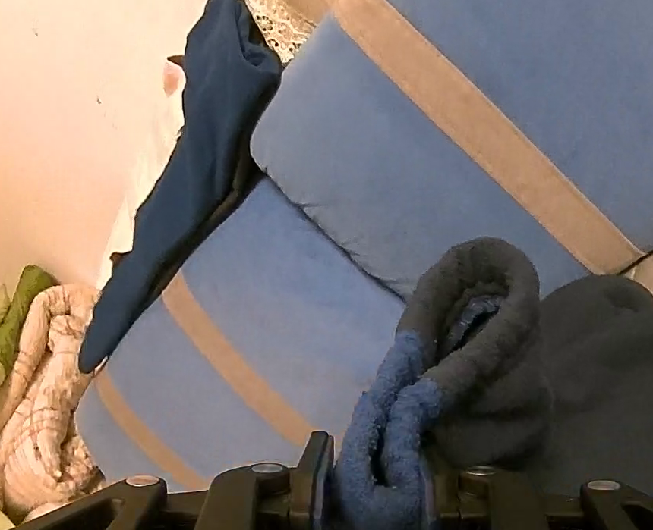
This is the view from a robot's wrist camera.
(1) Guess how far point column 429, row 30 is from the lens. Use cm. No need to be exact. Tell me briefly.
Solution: In this image, the depth of point column 429, row 30 is roughly 41 cm.
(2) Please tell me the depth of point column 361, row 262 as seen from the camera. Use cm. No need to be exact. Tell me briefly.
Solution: From the viewpoint of this photo, point column 361, row 262 is 54 cm away.
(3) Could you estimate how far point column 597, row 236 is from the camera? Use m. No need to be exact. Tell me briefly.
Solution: From where the picture was taken, point column 597, row 236 is about 0.43 m away.
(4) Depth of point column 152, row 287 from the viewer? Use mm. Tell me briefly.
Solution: The distance from the camera to point column 152, row 287 is 669 mm.
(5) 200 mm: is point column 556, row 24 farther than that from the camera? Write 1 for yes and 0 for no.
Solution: 1
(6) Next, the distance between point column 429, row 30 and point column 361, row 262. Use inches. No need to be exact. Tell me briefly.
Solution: Taking depth into account, point column 429, row 30 and point column 361, row 262 are 9 in apart.
